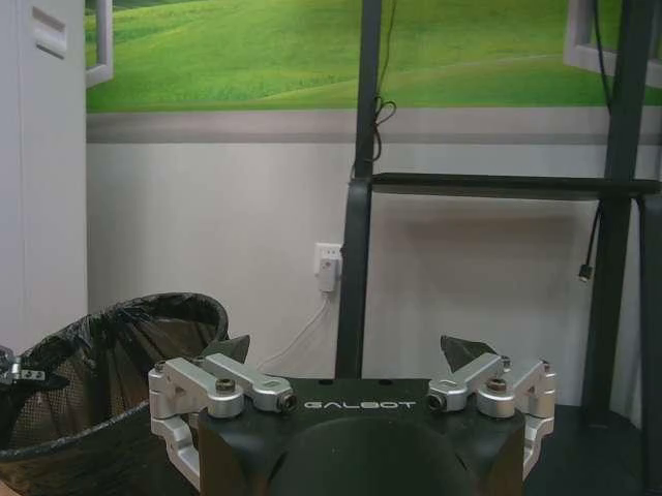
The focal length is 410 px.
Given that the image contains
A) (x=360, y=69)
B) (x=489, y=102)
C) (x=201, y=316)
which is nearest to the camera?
(x=201, y=316)

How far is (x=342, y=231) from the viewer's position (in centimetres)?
102.7

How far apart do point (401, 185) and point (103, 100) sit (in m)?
0.924

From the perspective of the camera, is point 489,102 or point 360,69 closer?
point 360,69

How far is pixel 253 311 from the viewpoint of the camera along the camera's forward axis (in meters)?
1.109

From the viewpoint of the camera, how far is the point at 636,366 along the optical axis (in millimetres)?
857

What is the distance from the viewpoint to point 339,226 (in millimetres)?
1036

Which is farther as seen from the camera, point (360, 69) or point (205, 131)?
point (205, 131)

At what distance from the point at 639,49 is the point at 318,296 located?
0.855 m

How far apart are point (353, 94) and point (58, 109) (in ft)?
2.117

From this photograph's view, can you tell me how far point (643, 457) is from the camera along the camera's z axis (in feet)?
2.202

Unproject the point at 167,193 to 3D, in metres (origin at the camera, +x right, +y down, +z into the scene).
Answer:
(-0.445, -0.165, 1.129)

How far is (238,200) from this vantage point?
1.088 metres

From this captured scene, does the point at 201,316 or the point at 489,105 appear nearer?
the point at 201,316

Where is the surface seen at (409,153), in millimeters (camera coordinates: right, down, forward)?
(202, -243, 989)

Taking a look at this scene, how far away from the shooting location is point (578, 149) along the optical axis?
0.913 metres

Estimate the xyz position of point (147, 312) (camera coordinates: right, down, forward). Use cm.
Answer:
(-21.6, 7.2, 48.7)

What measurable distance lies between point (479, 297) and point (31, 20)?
1.093m

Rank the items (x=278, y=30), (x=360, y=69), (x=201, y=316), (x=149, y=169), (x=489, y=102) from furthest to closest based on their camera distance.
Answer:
(x=149, y=169), (x=278, y=30), (x=489, y=102), (x=360, y=69), (x=201, y=316)

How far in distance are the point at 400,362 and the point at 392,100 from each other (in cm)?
65.6

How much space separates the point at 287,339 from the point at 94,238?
2.133 feet

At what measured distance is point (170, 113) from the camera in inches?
43.44

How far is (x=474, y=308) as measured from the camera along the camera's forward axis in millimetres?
992
